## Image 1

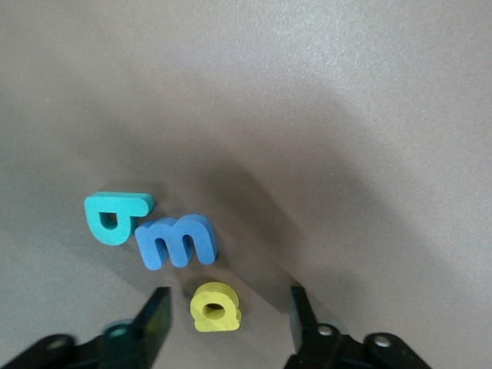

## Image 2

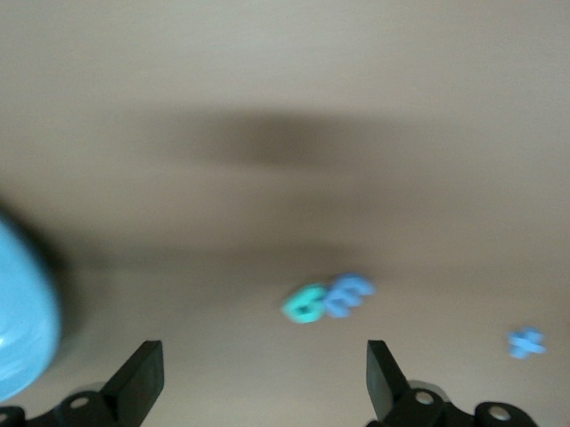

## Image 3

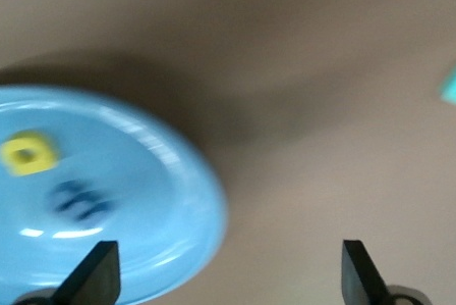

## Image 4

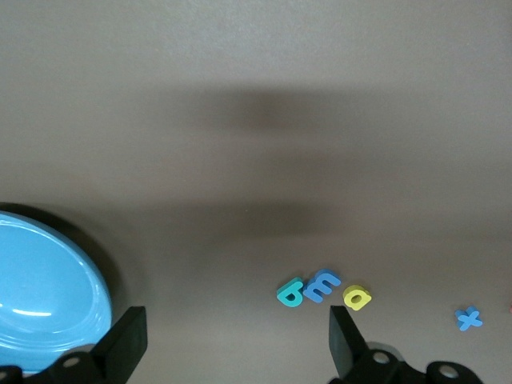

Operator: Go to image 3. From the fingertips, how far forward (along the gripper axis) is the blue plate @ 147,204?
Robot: 96 mm
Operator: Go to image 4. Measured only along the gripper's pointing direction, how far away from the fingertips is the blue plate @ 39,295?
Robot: 151 mm
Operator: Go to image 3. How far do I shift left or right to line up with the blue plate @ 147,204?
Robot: left: 63 mm
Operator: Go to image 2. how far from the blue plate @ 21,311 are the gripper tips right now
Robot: 210 mm
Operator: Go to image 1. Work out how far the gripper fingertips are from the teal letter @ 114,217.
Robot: 75 mm
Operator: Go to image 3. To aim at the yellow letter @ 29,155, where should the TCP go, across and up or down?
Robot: left: 122 mm, up: 25 mm
